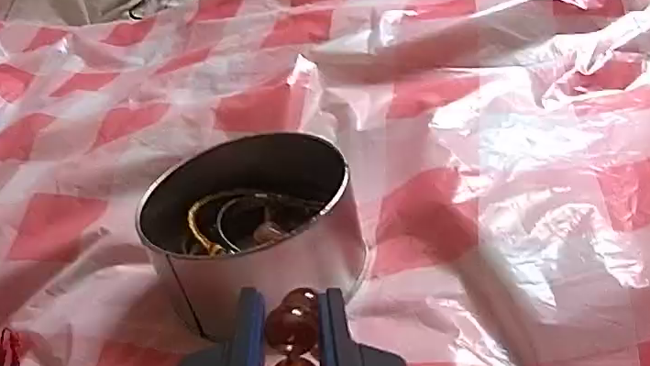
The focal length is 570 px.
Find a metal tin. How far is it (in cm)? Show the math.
Location: (326, 252)
Endpoints: (153, 264), (353, 198)
Size in pixels = √((353 - 153)² + (264 - 198)²) = 211 px
Physical size ≈ 8.8 cm
Distance = focal length · physical size / size in pixels = 570 · 8.8 / 211 = 23.8 cm
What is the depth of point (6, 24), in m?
0.65
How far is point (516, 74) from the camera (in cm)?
33.7
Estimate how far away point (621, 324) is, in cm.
16.8
